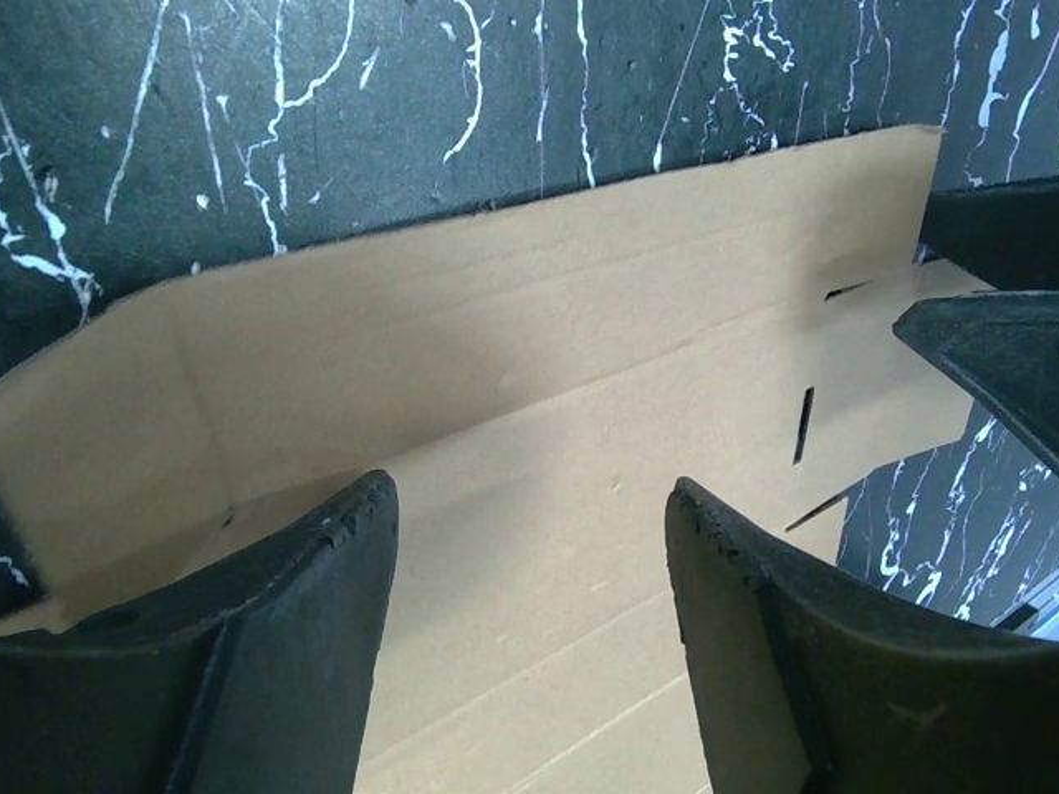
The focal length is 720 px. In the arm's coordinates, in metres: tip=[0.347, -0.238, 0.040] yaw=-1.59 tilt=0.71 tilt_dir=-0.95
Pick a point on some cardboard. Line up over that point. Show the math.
Cardboard: pixel (560, 351)
Where the gripper would land: (474, 444)
Offset right in the image ≈ 0.024 m
Offset up in the image ≈ 0.017 m
Image right, in the arm's axes = (cos(yaw), sin(yaw)) = (cos(-1.59), sin(-1.59)) = (-0.019, -1.000)
Image up, in the arm's axes = (-sin(yaw), cos(yaw)) = (1.000, -0.019)
Move = offset right * image right + offset up * image up = 0.024 * (-0.019, -1.000) + 0.017 * (1.000, -0.019) = (0.017, -0.024) m
Goal = tip + move = (0.347, -0.238) + (0.017, -0.024) = (0.364, -0.262) m
Distance to move = sqrt(0.017^2 + (-0.024)^2) = 0.029 m
Lined up already (within 0.02 m)? 0.029 >= 0.02, so no
